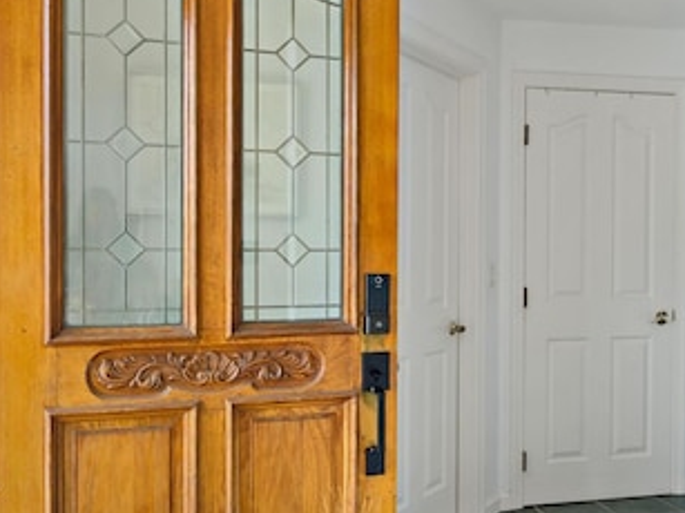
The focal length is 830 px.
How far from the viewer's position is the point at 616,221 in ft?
13.9

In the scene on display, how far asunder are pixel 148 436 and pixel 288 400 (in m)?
0.35

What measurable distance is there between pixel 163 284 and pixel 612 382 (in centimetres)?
289

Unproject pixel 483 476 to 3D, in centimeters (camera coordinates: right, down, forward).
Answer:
(67, 104, 382)

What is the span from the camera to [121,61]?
80.8 inches

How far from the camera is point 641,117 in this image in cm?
425

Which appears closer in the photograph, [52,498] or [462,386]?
[52,498]

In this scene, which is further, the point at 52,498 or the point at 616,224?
the point at 616,224

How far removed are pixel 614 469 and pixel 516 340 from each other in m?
0.90

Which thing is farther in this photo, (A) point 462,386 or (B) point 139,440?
(A) point 462,386

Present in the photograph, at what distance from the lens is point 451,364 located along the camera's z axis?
3.75 m

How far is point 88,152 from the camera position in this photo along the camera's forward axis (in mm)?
2024

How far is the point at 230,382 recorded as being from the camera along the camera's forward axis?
2053 mm

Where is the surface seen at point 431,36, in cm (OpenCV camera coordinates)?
(37, -88, 345)

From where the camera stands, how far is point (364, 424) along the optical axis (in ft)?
7.05

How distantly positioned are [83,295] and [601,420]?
302 cm

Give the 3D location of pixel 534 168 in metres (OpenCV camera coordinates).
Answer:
(0.96, -0.44, 4.13)

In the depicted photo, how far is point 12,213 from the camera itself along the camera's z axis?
194cm

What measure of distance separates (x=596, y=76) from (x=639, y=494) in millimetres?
2179

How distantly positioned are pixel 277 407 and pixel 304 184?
0.58 m

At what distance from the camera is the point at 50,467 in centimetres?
193
